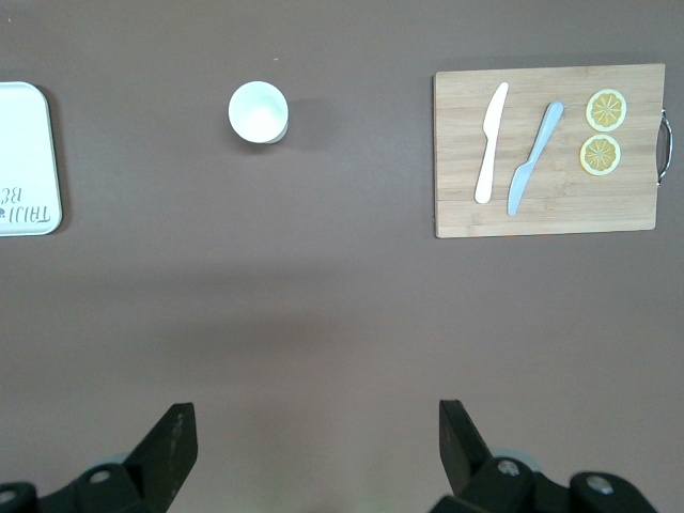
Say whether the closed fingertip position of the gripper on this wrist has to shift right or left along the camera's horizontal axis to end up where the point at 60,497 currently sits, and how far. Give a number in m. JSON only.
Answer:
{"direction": "left", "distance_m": 0.060}

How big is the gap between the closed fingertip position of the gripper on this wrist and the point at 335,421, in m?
0.544

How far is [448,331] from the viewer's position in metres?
0.649

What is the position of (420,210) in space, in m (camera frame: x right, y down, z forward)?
(0.115, -0.073, 0.625)

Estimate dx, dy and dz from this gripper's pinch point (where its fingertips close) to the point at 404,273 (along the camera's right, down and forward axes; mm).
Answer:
(103, -37, 473)

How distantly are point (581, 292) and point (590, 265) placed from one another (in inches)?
1.71

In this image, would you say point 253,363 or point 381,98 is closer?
point 381,98

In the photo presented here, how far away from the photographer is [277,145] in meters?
0.614

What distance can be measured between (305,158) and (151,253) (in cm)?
27.8

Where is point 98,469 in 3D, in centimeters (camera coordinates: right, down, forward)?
(-6.3, 5.4, 10.5)

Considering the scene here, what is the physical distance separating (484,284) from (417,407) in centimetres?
22.5

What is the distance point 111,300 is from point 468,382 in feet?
1.895

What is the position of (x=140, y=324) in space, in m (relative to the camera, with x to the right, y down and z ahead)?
(-0.321, 0.104, 0.647)

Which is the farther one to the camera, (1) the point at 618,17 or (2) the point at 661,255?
(2) the point at 661,255

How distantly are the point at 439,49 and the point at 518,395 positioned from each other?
21.55 inches

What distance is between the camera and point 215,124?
2.000 ft

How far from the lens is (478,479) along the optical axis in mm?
101

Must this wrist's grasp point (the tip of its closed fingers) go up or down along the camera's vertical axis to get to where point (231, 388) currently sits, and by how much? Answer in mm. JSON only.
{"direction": "down", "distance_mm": 149}

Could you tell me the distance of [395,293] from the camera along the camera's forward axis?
641 millimetres

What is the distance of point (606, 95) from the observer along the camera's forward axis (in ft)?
1.931

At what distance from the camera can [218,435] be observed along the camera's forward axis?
0.670 metres

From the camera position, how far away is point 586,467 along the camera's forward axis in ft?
2.225

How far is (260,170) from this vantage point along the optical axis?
618 millimetres

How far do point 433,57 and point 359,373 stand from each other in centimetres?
49.0
